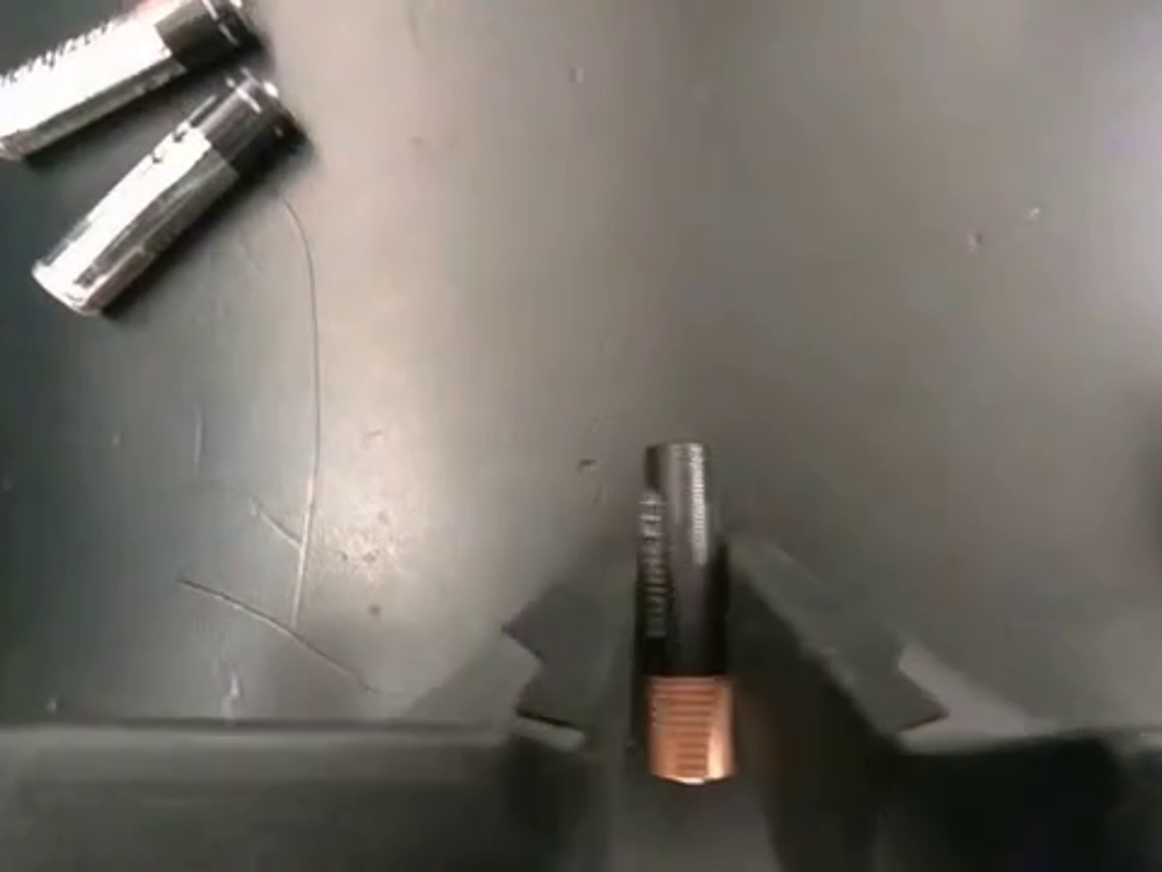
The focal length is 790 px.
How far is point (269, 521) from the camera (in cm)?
10.6
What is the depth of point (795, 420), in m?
0.11
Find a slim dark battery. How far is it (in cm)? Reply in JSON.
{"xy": [681, 572], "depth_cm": 9.9}
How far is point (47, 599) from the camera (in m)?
0.11
